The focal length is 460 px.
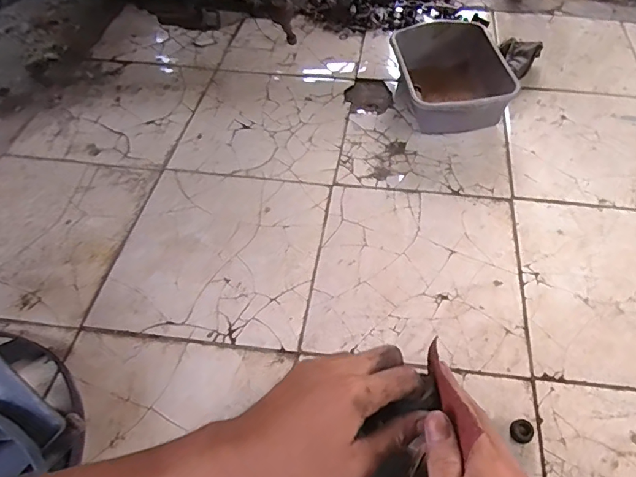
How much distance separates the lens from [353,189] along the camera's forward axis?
1.06m

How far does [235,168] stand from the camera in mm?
1101

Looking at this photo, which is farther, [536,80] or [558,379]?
[536,80]

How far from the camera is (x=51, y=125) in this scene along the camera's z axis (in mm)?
1175

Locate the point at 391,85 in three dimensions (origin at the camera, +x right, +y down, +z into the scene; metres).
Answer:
(0.207, -0.429, 1.265)

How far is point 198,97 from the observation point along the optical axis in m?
1.27

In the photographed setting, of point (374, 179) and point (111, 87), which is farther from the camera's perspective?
point (111, 87)

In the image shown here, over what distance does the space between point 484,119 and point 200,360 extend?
812 millimetres

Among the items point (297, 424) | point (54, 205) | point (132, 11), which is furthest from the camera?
point (132, 11)

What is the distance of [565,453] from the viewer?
0.70 metres

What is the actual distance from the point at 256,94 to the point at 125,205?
1.541 ft

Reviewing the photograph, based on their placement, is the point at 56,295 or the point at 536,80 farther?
the point at 536,80

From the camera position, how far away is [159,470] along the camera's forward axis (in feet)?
0.88

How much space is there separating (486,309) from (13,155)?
108.5 centimetres

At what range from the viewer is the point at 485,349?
803 mm

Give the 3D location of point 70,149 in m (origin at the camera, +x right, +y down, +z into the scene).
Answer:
(-0.576, -0.210, 1.130)

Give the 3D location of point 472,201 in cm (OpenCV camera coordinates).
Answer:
(34.6, -8.3, 100.3)

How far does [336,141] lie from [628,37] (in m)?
0.98

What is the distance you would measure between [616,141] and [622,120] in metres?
0.09

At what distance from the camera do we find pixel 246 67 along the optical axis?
135.1cm

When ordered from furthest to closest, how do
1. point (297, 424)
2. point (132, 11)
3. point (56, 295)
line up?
point (132, 11) > point (56, 295) > point (297, 424)

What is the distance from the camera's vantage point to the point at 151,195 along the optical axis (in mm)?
1065

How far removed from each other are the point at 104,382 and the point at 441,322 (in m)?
0.58
